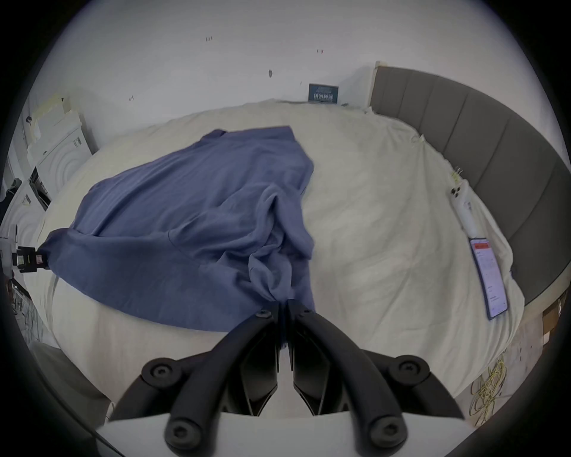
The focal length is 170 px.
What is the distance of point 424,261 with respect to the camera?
7.33 inches

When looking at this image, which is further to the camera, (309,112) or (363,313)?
(309,112)

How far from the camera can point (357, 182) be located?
0.910ft

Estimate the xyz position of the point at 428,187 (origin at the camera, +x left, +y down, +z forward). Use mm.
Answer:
(-307, -89, 272)

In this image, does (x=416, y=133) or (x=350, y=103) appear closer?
(x=416, y=133)

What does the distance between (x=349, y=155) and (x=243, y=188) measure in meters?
0.246

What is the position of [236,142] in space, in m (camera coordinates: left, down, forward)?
(0.110, -0.194, 0.338)

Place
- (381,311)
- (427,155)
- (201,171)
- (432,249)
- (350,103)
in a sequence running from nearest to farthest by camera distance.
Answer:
1. (381,311)
2. (432,249)
3. (201,171)
4. (427,155)
5. (350,103)

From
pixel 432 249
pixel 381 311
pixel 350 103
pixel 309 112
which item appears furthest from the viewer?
pixel 350 103

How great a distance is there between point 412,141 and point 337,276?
0.544 m

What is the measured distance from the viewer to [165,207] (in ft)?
0.761

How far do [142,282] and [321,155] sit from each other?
0.382 meters

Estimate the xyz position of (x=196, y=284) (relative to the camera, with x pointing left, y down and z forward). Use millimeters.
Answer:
(98, 61, 162)

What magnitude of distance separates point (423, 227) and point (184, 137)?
2.209 ft

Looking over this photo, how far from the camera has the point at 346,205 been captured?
24.6 centimetres

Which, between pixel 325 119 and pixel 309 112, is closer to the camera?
pixel 325 119

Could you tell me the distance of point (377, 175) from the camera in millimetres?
290

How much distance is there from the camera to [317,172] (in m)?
0.292

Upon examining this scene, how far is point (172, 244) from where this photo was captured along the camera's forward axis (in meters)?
0.185

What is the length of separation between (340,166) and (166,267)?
332mm

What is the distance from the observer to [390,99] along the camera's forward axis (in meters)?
0.528

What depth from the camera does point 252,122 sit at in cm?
47.6

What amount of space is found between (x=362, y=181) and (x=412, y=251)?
5.95 inches
